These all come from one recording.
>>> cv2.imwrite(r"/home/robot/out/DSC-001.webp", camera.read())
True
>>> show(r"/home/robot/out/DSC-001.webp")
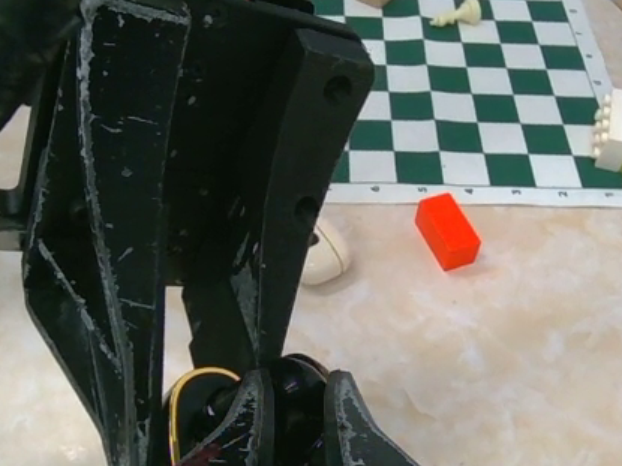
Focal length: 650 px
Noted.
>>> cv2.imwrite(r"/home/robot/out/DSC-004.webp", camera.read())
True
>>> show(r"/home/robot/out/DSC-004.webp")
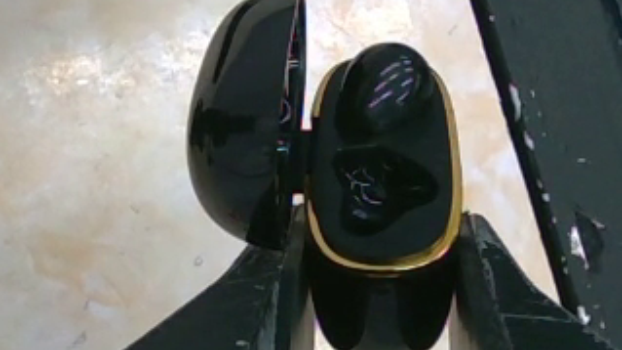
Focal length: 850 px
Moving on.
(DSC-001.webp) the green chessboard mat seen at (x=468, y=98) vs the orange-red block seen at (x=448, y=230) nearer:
orange-red block
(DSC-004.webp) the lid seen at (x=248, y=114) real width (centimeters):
1.6
